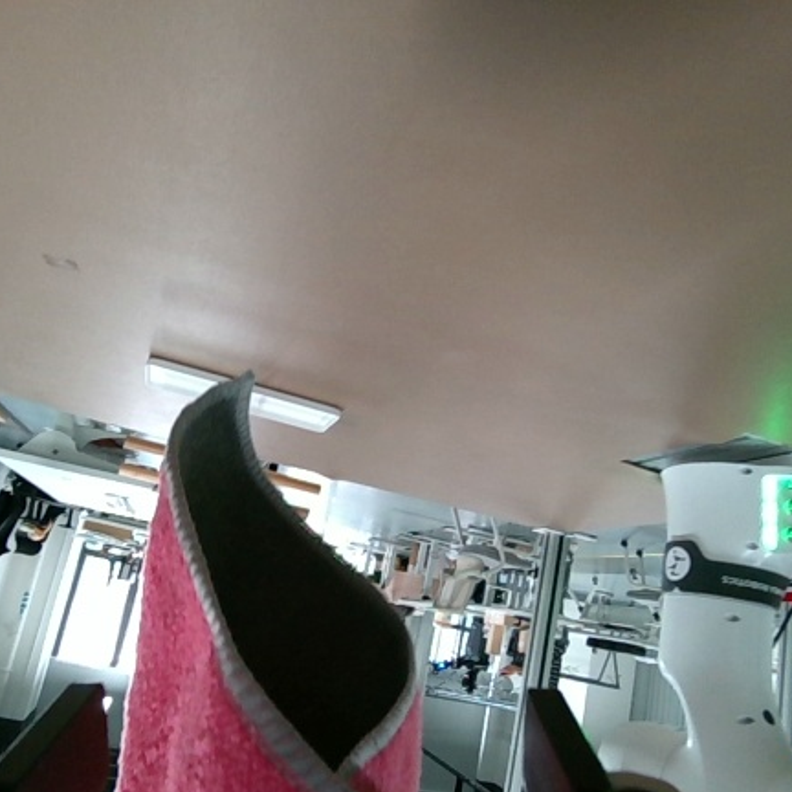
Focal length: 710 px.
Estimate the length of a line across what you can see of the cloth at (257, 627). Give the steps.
Actual size ≈ 7.4 cm
Edge pixels: (142, 627), (402, 627)
Size in the image = 402 − 142 = 260 px
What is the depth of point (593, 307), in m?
0.489
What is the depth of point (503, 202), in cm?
39.3
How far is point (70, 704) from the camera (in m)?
0.134
